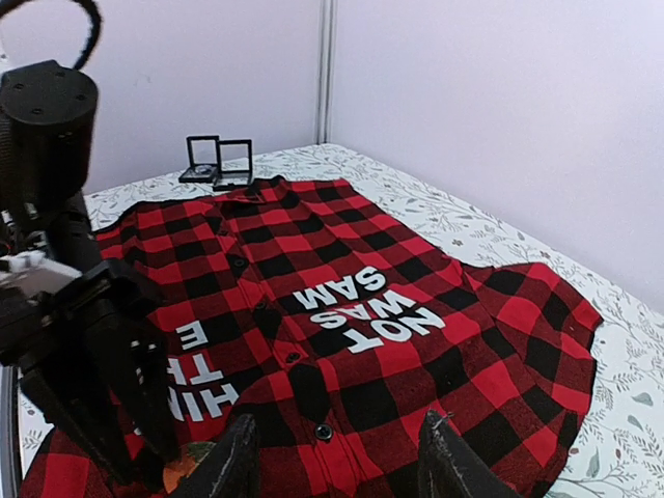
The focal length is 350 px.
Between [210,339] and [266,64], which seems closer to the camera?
[210,339]

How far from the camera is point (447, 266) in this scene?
0.421 m

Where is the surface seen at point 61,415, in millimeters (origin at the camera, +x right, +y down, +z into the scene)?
(-136, 84, 126)

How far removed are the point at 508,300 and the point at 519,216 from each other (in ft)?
0.900

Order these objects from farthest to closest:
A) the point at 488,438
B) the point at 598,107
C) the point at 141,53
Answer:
the point at 141,53, the point at 598,107, the point at 488,438

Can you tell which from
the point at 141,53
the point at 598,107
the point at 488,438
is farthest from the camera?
the point at 141,53

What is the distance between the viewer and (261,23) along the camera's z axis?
0.685 meters

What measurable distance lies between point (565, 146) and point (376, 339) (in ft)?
1.401

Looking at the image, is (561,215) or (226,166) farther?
(226,166)

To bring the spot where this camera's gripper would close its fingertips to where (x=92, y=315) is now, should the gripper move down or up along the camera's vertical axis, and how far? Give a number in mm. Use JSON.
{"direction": "up", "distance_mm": 19}

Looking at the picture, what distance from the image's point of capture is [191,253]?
1.394 ft

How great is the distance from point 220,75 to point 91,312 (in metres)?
0.704

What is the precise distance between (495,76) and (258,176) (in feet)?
1.550

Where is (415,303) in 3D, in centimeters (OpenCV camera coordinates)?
(8.4, 5.8, 35.2)

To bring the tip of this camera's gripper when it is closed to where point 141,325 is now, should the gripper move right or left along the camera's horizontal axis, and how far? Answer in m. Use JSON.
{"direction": "left", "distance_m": 0.104}

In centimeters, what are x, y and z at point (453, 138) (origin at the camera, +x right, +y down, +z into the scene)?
(22.5, -20.3, 61.5)

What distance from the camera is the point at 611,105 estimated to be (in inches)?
14.37

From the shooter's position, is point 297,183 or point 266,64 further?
point 266,64

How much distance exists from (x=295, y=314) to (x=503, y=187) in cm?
43.6

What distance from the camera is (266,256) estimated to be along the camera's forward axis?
428mm

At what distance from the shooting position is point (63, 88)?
13.4 cm

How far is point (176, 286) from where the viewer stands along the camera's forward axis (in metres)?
0.368

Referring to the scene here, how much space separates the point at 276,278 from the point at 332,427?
0.654 ft

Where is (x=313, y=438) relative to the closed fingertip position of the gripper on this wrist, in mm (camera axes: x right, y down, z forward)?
(-15, 78, 123)

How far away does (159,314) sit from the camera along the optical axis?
0.327 m

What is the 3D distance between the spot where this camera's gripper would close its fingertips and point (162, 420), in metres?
0.110

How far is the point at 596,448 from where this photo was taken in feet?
0.686
